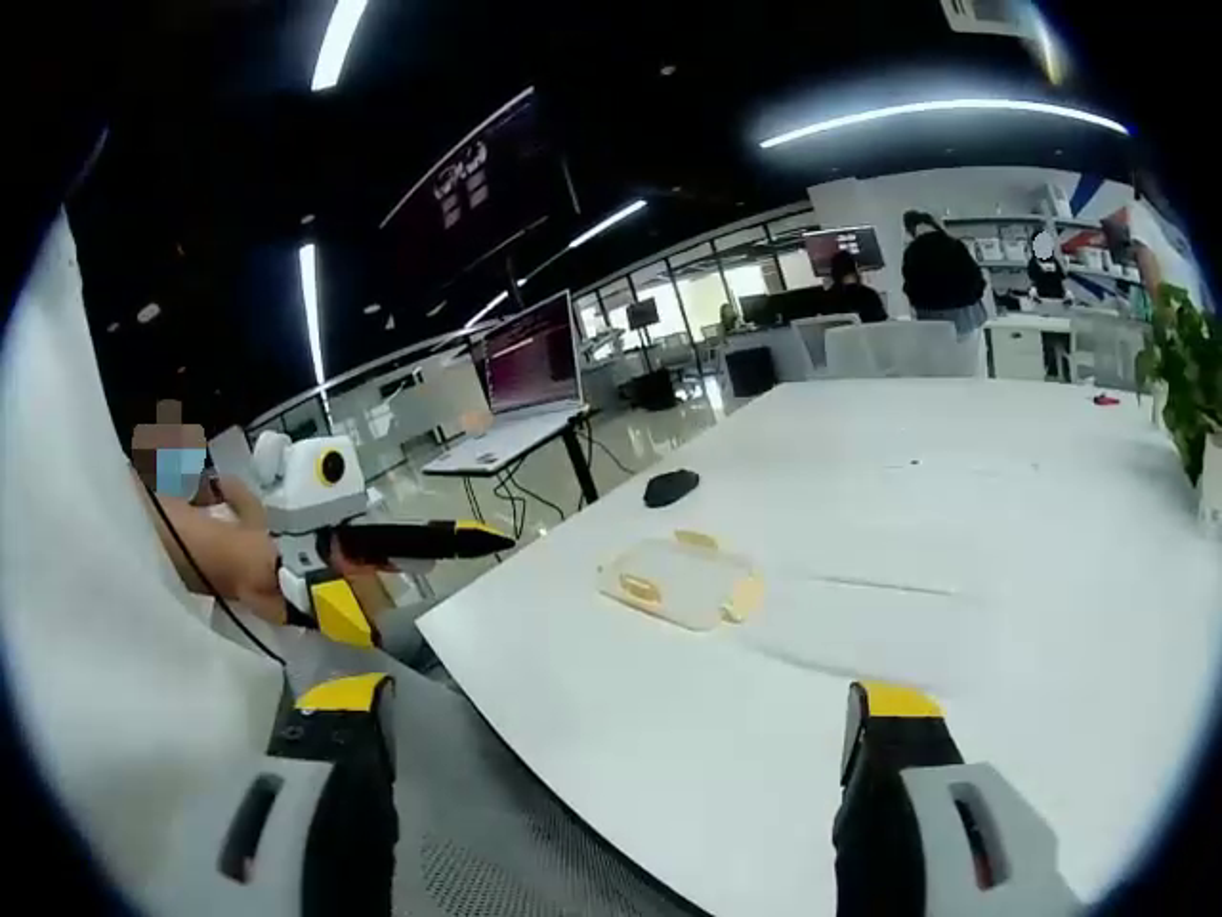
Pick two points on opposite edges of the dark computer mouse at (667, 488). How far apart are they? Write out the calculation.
True span ≈ 9.3 cm
Endpoints: (644, 496), (697, 478)
Span in the image = √((697 - 644)² + (496 - 478)²) = 56 px
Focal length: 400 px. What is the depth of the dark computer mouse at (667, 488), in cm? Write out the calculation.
Distance = focal length · true span / span in the image = 400 · 9.3 / 56 = 66.4 cm
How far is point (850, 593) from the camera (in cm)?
31.6
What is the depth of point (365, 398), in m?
4.47
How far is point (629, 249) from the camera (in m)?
4.80
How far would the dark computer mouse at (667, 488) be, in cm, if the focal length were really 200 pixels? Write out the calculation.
Distance = focal length · true span / span in the image = 200 · 9.3 / 56 = 33.2 cm
